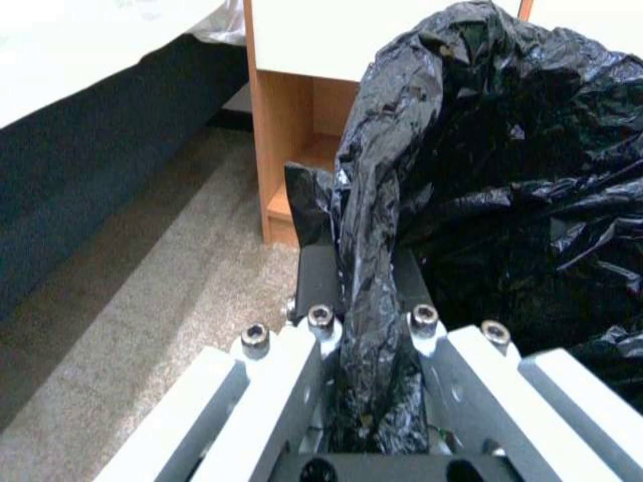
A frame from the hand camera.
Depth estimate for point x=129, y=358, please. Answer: approximately 20.5 inches
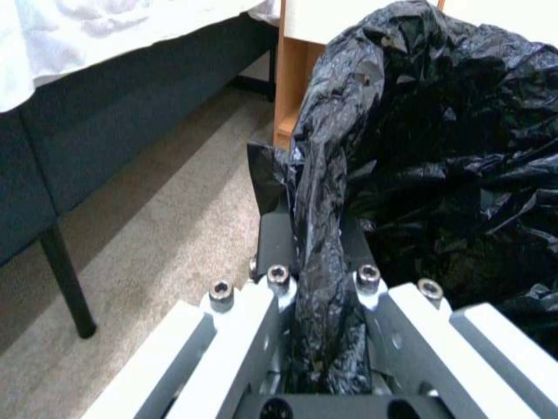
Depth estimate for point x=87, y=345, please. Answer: approximately 18.8 inches
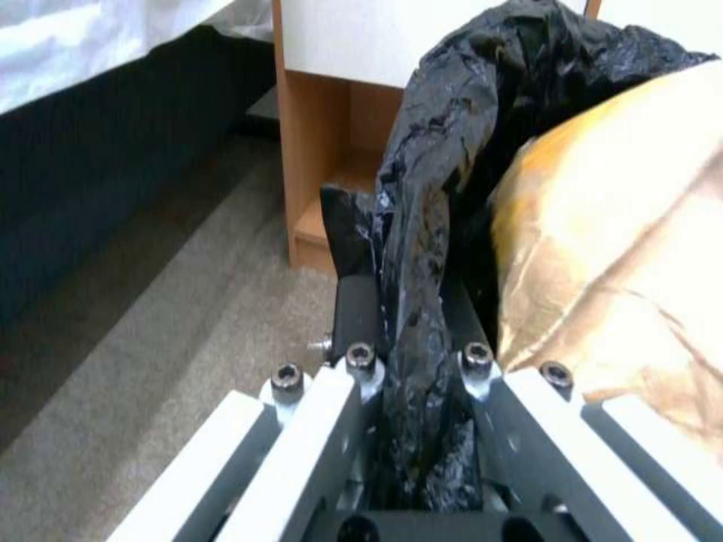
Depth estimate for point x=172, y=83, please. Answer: approximately 18.6 inches
